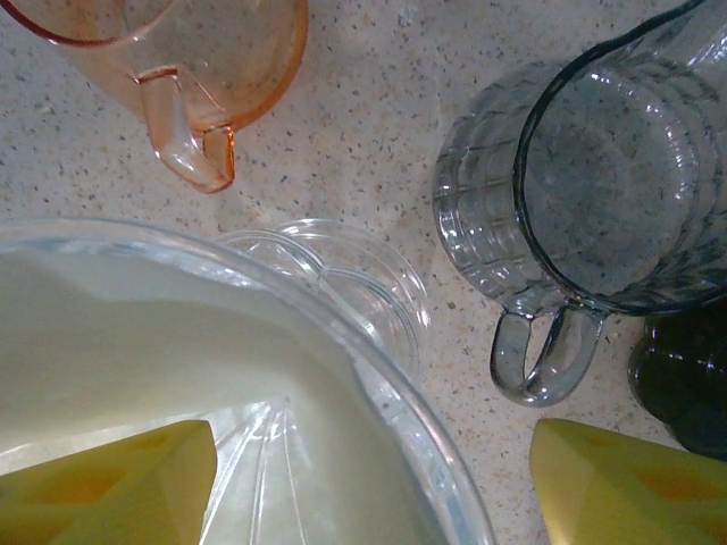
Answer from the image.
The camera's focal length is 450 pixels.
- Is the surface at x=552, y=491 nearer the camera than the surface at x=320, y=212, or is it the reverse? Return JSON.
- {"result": "surface at x=552, y=491"}
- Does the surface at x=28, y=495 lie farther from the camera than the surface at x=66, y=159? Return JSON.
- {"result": false}
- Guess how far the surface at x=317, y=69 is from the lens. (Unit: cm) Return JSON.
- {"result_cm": 21.2}
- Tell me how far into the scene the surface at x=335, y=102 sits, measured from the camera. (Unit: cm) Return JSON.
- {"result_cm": 21.3}
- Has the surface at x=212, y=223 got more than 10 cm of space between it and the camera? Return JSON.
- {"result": true}
